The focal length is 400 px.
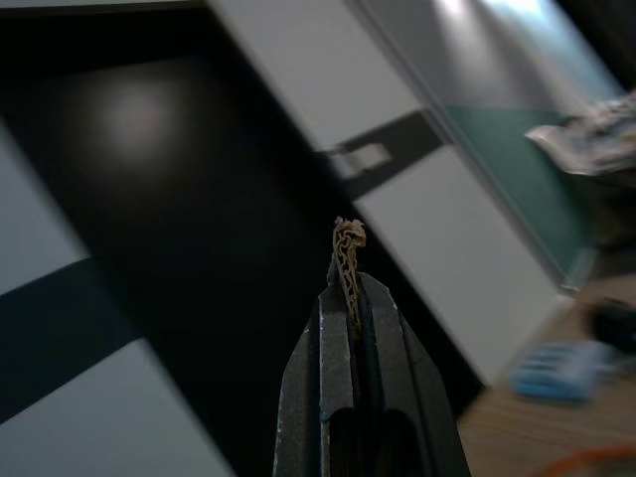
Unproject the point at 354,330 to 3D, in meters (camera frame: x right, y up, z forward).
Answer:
(0.007, -0.020, 0.084)

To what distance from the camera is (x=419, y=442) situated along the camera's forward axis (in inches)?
2.48

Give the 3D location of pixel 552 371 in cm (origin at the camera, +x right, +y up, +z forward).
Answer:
(29.1, -17.2, 50.2)

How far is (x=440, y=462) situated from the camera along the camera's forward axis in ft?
0.200

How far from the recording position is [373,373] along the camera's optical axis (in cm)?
7.4

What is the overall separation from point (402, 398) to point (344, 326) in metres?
0.018

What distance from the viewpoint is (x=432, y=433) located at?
0.064 m

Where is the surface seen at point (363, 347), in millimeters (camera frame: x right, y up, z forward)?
(9, -23, 81)

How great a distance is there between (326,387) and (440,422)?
20 mm

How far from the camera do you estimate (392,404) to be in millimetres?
66

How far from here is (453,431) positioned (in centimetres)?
6.6

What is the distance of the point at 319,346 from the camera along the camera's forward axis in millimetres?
78

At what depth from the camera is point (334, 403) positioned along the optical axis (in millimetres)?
66

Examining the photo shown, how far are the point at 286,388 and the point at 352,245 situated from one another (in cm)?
4.0

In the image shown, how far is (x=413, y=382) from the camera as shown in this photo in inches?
2.82
